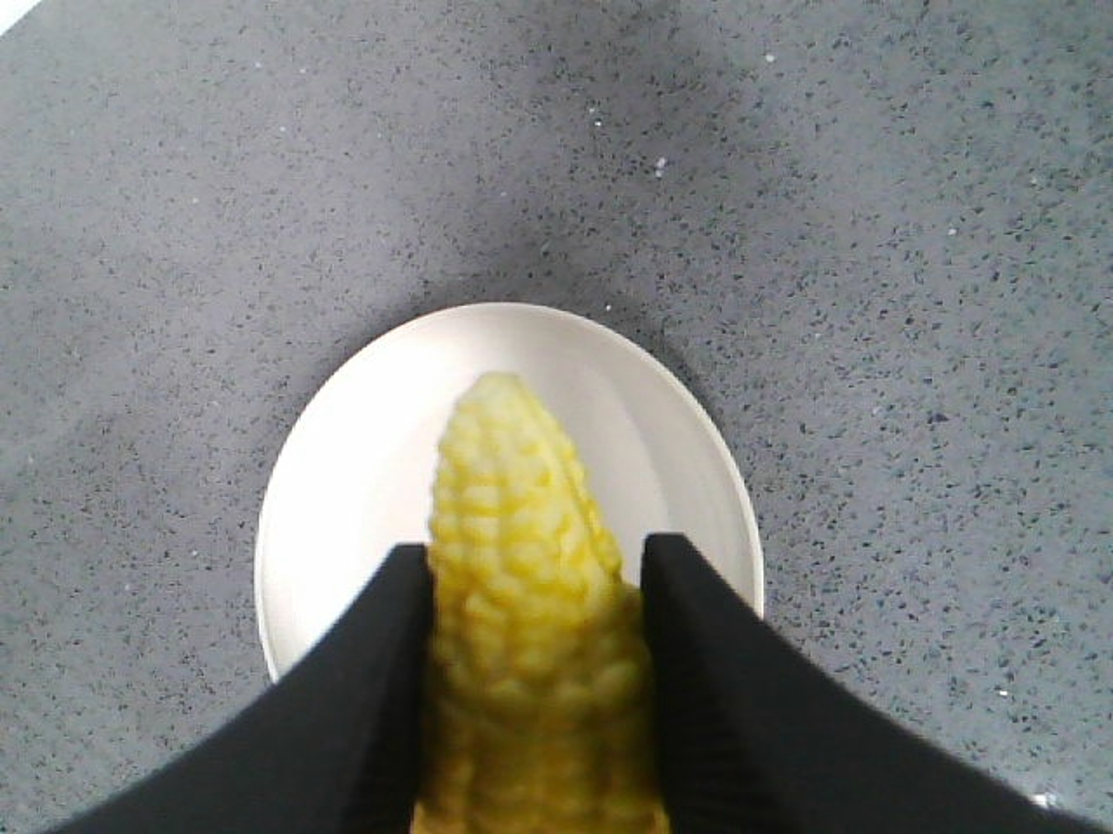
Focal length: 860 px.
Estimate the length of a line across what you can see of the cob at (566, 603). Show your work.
Actual size ≈ 2.4 cm
Edge pixels: (435, 603), (639, 603)
Size in pixels = 639 − 435 = 204 px
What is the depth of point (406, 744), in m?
0.070
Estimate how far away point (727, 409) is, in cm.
31.5
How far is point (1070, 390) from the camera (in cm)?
27.8
